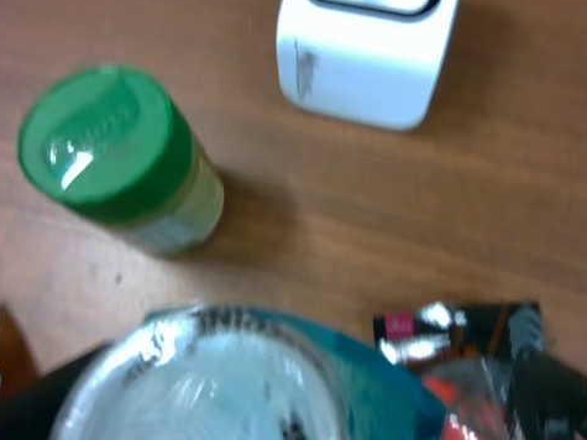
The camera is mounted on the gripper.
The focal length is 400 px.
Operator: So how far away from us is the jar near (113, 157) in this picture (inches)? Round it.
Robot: About 6 in.
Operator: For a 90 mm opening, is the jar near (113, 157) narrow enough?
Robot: Yes
